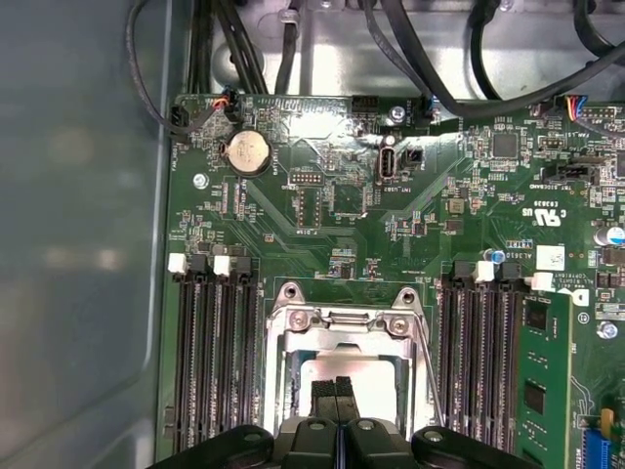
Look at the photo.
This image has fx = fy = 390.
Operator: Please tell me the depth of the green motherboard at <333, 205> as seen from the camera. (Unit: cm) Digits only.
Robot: 18.7
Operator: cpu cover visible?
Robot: Yes.
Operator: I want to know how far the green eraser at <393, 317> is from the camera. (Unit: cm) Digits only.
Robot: Not in the image.
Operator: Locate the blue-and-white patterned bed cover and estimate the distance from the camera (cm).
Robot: Not visible.
